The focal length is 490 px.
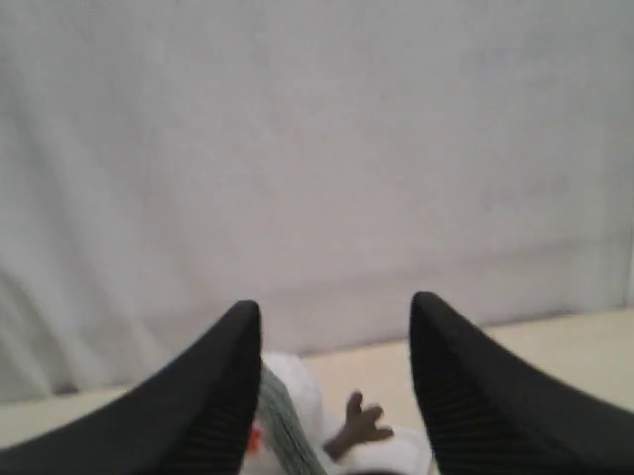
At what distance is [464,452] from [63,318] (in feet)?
2.645

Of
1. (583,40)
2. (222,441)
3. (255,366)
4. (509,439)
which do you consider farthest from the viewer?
(583,40)

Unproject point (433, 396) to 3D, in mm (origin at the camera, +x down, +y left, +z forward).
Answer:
(36, -24, 100)

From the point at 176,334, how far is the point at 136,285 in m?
0.102

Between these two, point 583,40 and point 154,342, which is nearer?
point 583,40

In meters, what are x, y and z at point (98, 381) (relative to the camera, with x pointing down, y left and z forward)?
(0.269, 0.358, 0.811)

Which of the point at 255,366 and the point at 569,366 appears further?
the point at 569,366

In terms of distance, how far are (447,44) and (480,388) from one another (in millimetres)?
603

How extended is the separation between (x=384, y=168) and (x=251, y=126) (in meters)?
0.189

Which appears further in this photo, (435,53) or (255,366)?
(435,53)

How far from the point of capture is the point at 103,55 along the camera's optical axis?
2.032 ft

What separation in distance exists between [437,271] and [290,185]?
24.9 cm

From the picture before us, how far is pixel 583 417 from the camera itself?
0.208 ft

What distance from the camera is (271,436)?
0.412m

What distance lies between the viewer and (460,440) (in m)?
0.083

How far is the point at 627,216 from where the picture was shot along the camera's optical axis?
0.681 m

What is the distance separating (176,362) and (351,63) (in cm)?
58.0

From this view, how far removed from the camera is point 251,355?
0.344 ft

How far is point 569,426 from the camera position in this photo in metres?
0.061

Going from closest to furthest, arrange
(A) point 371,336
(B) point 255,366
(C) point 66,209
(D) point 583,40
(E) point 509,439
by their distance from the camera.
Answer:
(E) point 509,439 < (B) point 255,366 < (D) point 583,40 < (C) point 66,209 < (A) point 371,336

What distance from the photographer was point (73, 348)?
2.577 feet

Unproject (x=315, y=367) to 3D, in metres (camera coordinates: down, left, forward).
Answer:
(0.227, 0.001, 0.742)

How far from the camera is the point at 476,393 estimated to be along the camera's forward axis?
0.241 feet
